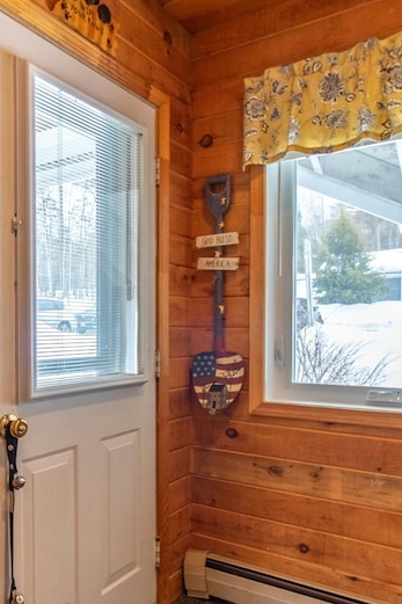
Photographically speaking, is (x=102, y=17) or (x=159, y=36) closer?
(x=102, y=17)

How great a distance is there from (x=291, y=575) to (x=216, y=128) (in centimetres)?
198

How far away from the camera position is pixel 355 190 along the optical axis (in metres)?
2.25

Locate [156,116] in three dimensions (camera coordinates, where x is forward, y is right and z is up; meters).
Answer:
(2.29, -0.20, 0.77)

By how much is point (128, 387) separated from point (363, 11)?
1699 mm

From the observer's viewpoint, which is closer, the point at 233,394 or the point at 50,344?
the point at 50,344

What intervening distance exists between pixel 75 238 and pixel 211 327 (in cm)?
87

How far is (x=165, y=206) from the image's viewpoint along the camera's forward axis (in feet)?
7.42

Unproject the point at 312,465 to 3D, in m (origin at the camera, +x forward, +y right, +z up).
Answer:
(2.19, 0.45, -0.68)

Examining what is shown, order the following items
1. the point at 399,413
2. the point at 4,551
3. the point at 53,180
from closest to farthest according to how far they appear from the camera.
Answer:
the point at 4,551, the point at 53,180, the point at 399,413

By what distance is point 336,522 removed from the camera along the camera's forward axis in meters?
2.13

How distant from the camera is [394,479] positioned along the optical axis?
2.05m

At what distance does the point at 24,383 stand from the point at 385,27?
1859 millimetres

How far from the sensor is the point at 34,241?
5.21 feet

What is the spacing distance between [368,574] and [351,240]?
1320 mm

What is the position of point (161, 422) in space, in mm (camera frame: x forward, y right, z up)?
(2212, -173, -520)

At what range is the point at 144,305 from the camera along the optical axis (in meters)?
2.12

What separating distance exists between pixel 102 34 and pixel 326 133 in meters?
0.92

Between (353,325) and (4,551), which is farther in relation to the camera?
(353,325)

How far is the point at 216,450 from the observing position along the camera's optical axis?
2.40 meters

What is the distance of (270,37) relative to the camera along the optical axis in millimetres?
2381

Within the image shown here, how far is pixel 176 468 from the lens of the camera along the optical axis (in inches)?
91.9

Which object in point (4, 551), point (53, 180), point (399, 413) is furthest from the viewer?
point (399, 413)
